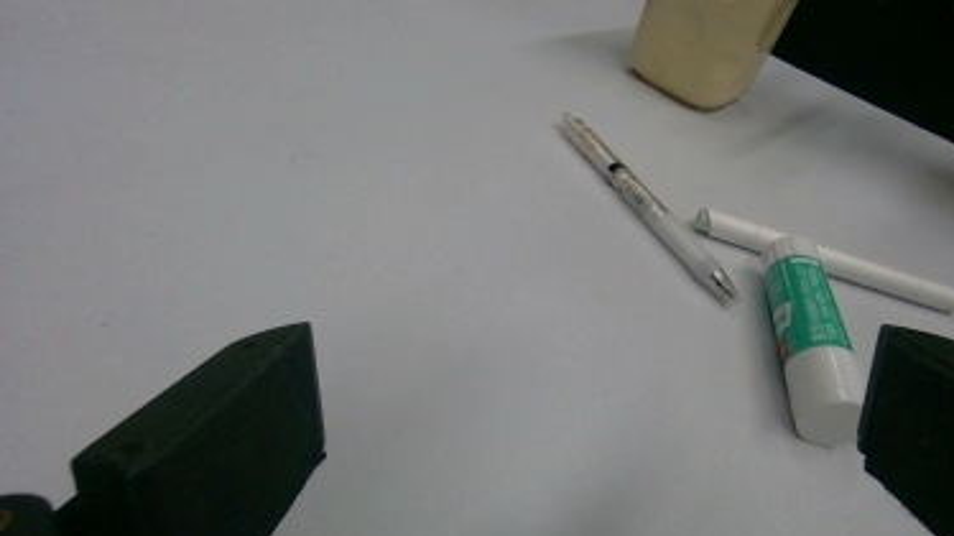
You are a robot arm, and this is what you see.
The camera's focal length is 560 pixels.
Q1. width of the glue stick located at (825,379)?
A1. 2.3 cm

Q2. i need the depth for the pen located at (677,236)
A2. 25.4 cm

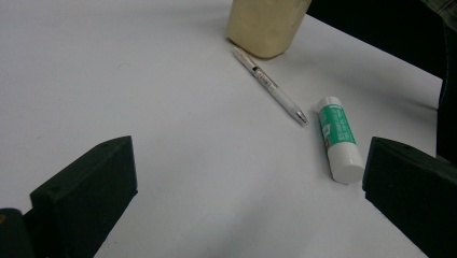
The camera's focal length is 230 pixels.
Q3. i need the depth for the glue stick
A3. 18.7 cm

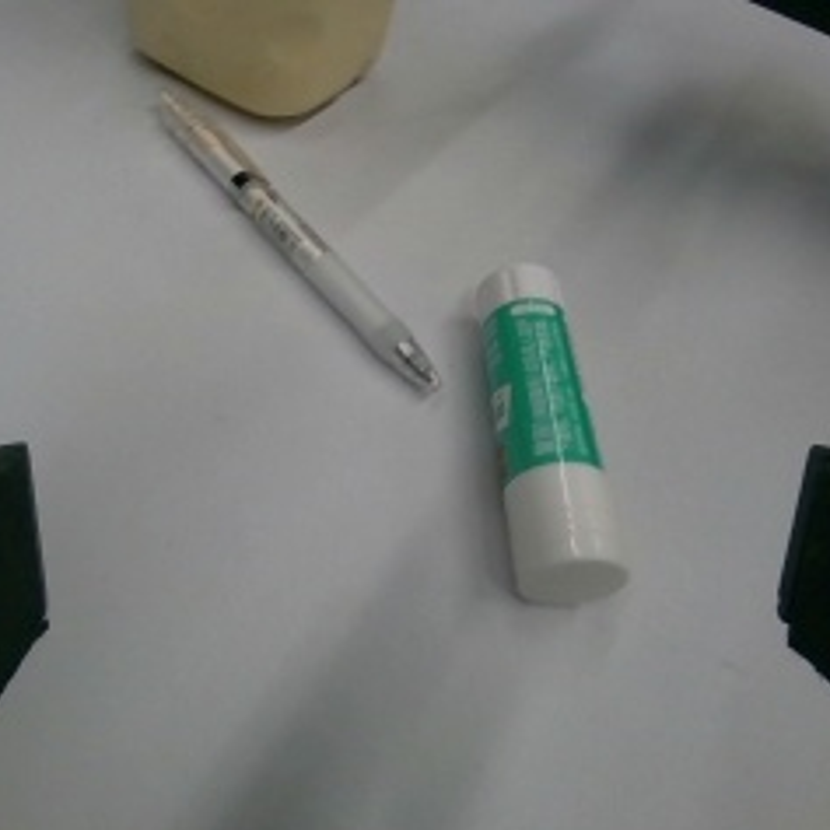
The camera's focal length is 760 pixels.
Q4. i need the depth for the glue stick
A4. 17.7 cm

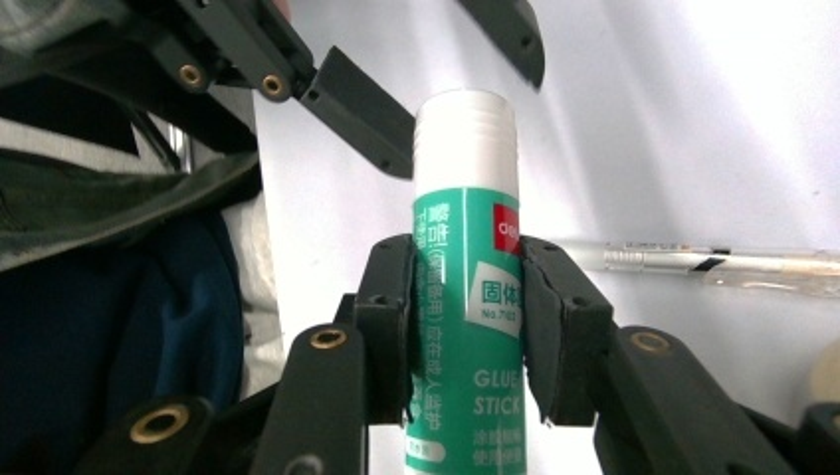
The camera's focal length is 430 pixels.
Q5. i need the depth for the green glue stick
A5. 7.4 cm

